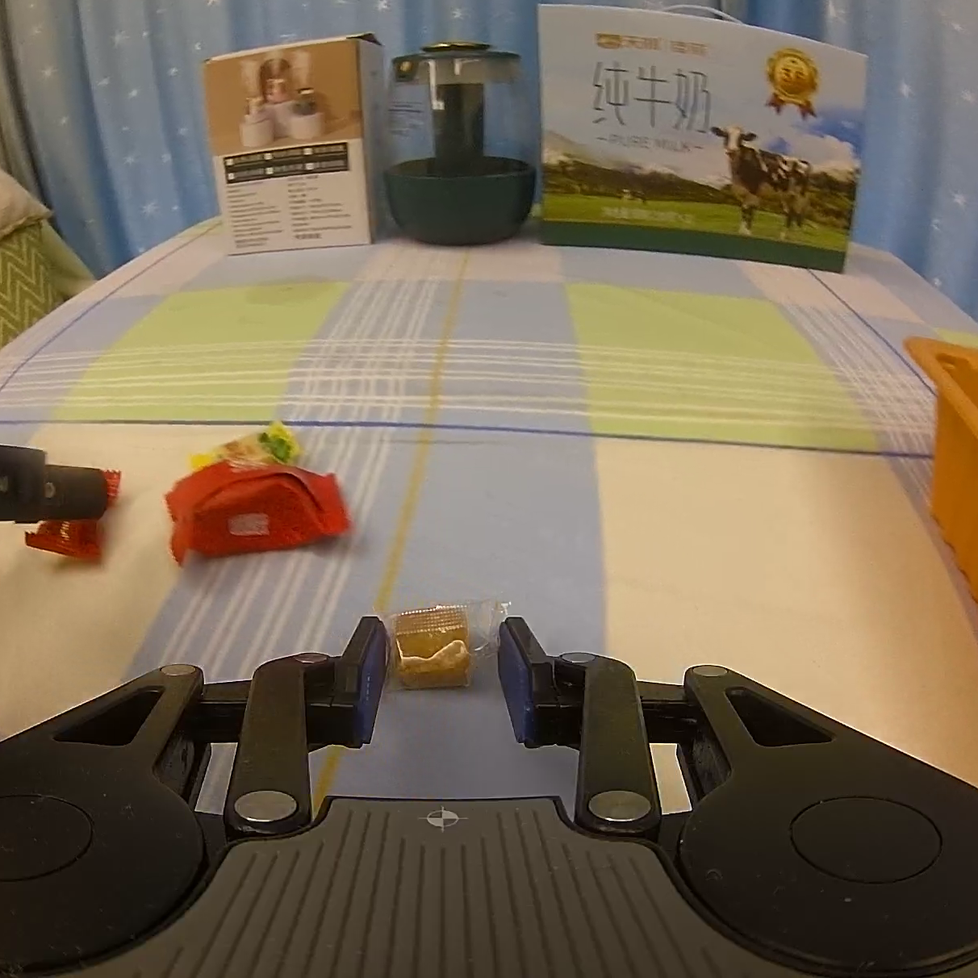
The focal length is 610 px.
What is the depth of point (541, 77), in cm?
37.3
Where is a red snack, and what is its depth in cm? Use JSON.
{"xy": [225, 509], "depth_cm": 19.8}
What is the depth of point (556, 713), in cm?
9.3
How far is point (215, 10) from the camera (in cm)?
67.0
